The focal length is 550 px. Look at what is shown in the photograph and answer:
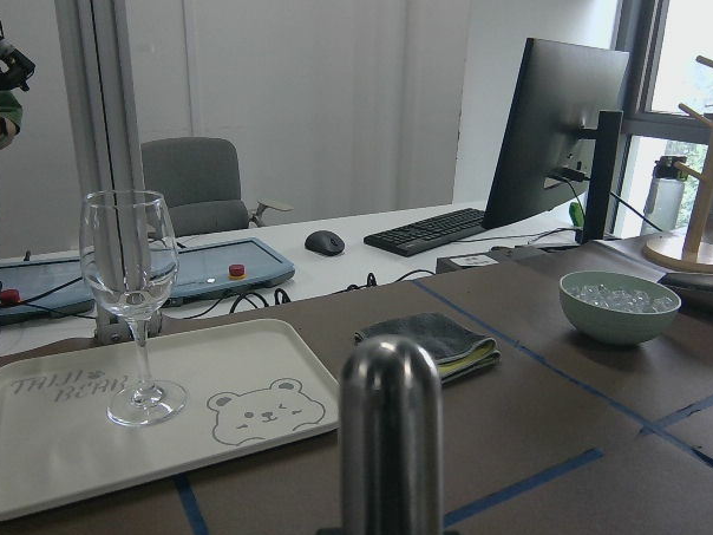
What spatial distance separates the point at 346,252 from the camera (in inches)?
51.29

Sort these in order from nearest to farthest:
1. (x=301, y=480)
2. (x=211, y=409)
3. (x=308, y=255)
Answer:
(x=301, y=480)
(x=211, y=409)
(x=308, y=255)

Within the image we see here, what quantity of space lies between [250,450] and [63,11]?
1.416ft

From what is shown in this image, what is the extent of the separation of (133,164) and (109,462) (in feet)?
0.97

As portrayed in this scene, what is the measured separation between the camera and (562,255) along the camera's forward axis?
0.97 m

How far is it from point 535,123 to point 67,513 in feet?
2.88

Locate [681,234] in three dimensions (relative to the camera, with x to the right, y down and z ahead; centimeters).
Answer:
(65.9, -6.7, 111.7)

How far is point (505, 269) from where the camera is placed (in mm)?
899

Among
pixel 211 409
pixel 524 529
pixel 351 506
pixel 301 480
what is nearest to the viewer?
pixel 351 506

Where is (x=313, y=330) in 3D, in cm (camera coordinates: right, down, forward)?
(-5.3, 7.7, 67.1)

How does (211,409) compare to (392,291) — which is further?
(392,291)

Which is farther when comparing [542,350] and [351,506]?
[542,350]

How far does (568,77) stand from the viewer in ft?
3.30

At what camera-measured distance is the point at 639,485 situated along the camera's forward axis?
1.427 ft

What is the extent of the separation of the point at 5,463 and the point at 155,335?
8.86 inches

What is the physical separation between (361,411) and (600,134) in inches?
43.96

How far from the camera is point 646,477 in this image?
444 mm

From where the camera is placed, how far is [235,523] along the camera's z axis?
0.38 m

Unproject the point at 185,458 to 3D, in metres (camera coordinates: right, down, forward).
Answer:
(-0.138, 0.154, 0.441)

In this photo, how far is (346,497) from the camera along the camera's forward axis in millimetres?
108

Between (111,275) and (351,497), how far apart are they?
1.271ft

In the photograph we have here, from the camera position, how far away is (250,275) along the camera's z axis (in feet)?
3.50

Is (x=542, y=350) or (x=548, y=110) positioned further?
(x=548, y=110)
